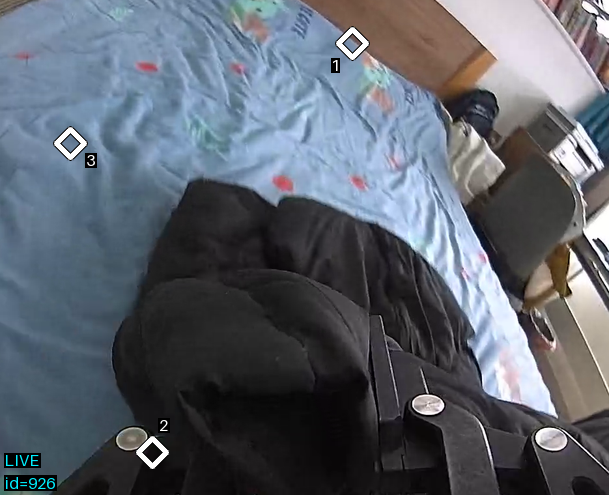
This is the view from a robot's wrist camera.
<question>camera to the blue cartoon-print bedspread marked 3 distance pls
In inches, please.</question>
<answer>17.3 inches</answer>
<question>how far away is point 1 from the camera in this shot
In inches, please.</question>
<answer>57.2 inches</answer>
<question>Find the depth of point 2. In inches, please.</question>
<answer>2.7 inches</answer>
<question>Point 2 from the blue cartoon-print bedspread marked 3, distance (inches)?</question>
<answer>19.3 inches</answer>
